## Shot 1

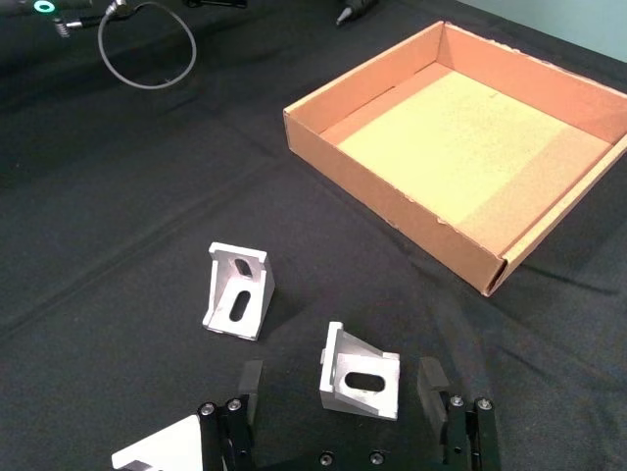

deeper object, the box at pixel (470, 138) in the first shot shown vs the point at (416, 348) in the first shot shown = the box at pixel (470, 138) in the first shot shown
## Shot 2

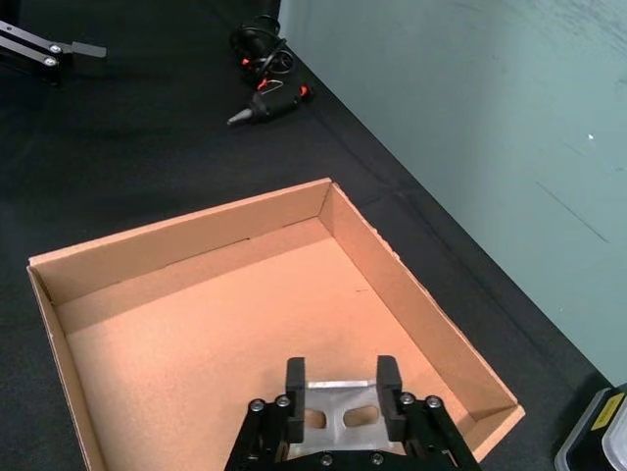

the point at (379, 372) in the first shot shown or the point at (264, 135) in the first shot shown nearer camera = the point at (379, 372) in the first shot shown
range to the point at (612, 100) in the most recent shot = 46.3 centimetres
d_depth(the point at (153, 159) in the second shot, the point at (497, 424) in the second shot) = 10.7 centimetres
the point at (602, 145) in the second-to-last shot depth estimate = 32.1 centimetres
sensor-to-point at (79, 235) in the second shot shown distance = 25.8 centimetres
